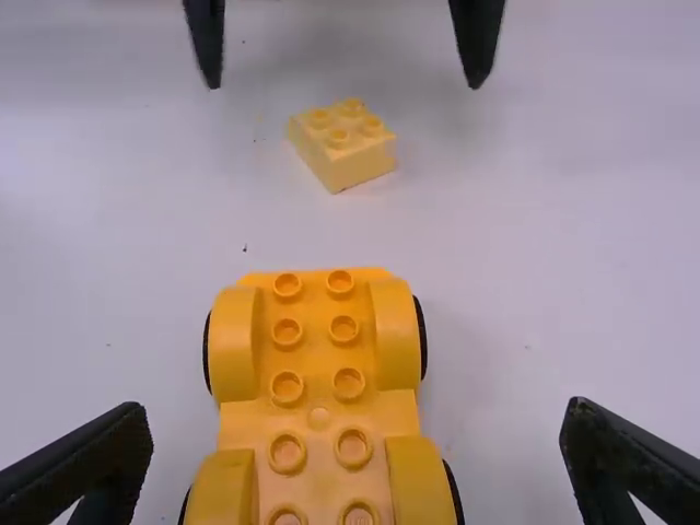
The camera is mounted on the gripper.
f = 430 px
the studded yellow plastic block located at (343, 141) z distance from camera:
7 inches.
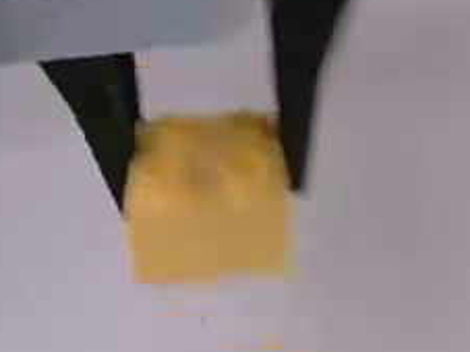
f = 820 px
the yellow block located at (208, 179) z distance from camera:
7 inches.
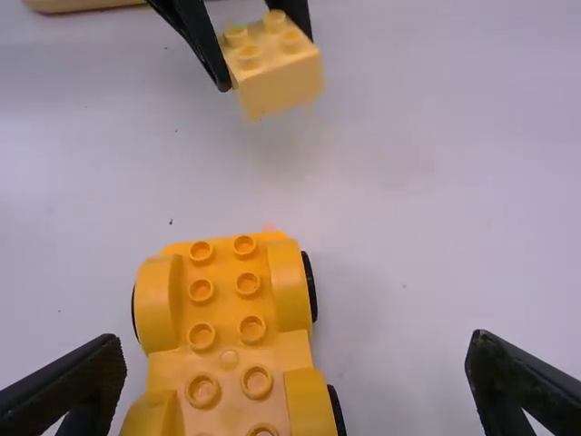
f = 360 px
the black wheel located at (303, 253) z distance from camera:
5 inches.
